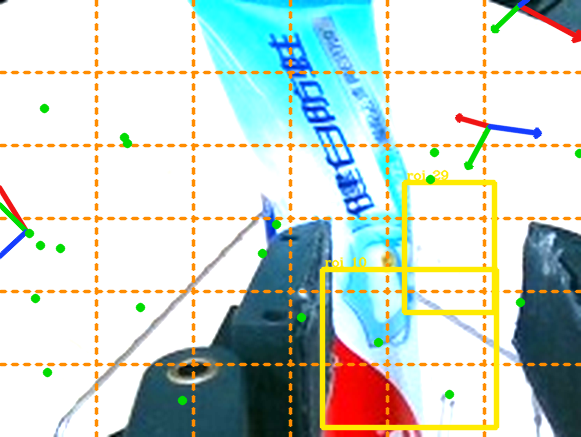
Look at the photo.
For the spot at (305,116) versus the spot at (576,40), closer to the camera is the spot at (305,116).
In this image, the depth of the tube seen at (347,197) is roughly 12.9 centimetres.
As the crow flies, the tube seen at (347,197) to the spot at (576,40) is 30.7 centimetres.
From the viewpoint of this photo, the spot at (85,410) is 13.7 centimetres away.
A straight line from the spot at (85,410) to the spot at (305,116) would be 7.9 centimetres long.
